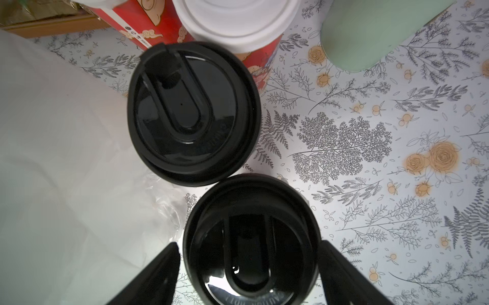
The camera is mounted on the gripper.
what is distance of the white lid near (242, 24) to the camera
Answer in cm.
Approximately 10.5 centimetres
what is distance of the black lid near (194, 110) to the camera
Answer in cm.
Approximately 9.8 centimetres
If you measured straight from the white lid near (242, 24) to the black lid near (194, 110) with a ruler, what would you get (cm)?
Approximately 5.8 centimetres
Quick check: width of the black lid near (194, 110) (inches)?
Approximately 3.2 inches
